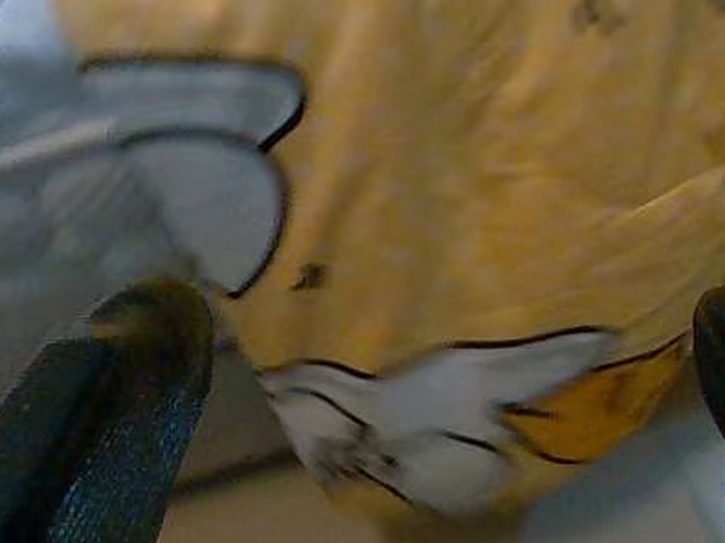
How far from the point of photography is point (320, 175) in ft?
1.361

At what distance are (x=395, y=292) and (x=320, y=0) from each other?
0.180 m

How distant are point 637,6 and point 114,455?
381 mm

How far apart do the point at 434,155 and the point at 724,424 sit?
1.060 feet

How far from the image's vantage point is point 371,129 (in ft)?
1.302

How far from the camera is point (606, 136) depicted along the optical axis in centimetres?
41.3

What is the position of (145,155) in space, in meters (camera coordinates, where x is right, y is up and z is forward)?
(-0.116, 0.063, 0.403)

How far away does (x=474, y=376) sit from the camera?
496mm

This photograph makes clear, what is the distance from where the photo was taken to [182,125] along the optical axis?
1.281 ft

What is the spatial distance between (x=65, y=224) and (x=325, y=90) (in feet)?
0.561

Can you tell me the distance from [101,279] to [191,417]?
1.312 ft

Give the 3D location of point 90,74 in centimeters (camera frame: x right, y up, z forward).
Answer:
(-13.3, 9.7, 36.8)

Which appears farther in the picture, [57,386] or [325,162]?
[325,162]

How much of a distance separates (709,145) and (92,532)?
1.372ft

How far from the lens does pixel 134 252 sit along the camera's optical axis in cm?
46.1

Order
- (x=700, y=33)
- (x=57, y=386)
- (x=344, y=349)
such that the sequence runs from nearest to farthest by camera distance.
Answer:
(x=57, y=386) < (x=700, y=33) < (x=344, y=349)

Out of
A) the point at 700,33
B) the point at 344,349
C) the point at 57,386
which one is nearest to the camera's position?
the point at 57,386

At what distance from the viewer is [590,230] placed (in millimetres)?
438

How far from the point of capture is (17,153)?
0.388 meters

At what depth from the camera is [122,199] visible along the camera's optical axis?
1.390 feet

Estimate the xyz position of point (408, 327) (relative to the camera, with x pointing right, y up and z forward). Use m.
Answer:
(0.029, -0.035, 0.472)

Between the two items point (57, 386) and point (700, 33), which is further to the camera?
point (700, 33)

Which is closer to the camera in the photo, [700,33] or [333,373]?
[700,33]
